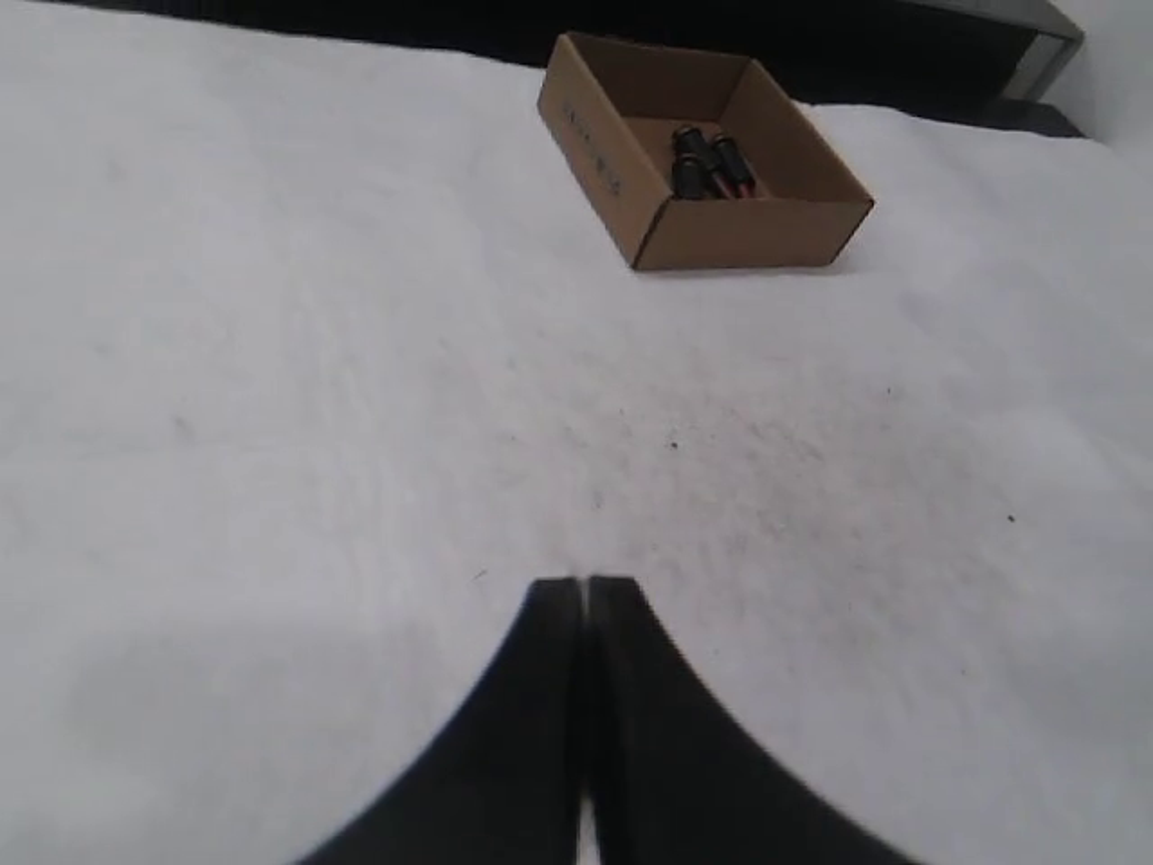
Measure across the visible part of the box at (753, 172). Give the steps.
Physical size ≈ 18.2 cm
Endpoints: (556, 144), (865, 189)
Size in pixels = sqrt((865 - 556)^2 + (189 - 144)^2) = 312 px
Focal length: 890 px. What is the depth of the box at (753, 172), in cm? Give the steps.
Depth = focal length * physical size / size in pixels = 890 * 18.2 / 312 = 51.9 cm
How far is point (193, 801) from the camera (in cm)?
24.6
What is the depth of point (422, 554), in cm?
31.9
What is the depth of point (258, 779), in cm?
25.5
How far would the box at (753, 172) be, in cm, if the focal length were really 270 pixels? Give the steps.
Depth = focal length * physical size / size in pixels = 270 * 18.2 / 312 = 15.8 cm
